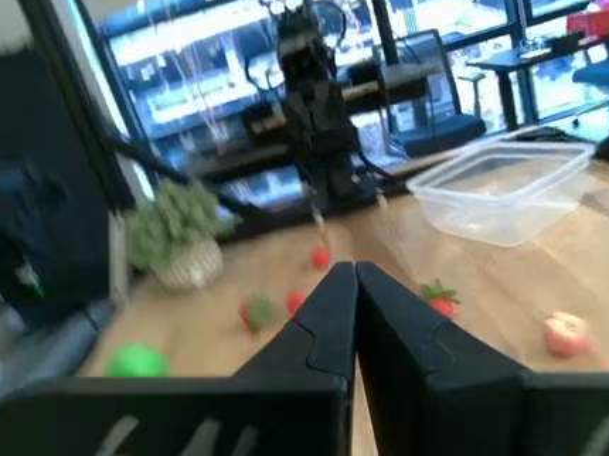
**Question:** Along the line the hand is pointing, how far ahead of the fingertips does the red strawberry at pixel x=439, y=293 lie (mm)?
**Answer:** about 301 mm

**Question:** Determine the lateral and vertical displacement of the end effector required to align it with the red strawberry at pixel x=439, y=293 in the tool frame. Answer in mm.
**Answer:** right 113 mm; down 190 mm

